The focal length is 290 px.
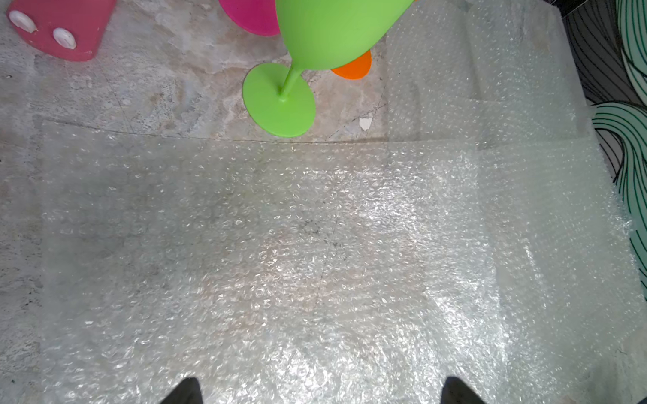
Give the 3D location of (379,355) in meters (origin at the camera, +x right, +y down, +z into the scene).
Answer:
(0.053, 0.136, 0.263)

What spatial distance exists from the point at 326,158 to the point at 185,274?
0.162 metres

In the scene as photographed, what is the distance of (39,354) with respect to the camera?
0.169 m

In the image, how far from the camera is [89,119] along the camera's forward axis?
21.6 cm

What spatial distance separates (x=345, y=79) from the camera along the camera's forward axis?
33.0 cm

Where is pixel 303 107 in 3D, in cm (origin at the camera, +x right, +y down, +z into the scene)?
(-2.0, -8.8, 29.7)

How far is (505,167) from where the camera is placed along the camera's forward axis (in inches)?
16.27

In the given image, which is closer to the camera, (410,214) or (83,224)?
(83,224)

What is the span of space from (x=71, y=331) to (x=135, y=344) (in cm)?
3.8

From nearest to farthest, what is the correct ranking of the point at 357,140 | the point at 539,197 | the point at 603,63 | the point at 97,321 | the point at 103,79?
the point at 97,321 → the point at 103,79 → the point at 357,140 → the point at 539,197 → the point at 603,63

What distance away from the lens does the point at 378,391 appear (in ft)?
0.834

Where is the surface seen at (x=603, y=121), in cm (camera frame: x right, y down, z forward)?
(58.7, -15.7, 62.4)

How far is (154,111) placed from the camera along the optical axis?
0.236 m

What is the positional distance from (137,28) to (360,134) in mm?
219

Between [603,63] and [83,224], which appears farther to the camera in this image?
[603,63]

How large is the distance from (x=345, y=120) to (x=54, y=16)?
243mm

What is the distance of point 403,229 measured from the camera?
0.313m

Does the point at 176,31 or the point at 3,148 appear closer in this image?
the point at 3,148

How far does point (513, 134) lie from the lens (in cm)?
44.2

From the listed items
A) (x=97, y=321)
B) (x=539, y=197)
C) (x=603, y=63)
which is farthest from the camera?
(x=603, y=63)

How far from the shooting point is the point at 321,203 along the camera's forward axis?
0.916ft

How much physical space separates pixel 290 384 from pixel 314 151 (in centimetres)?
19.7

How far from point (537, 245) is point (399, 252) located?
0.240 m
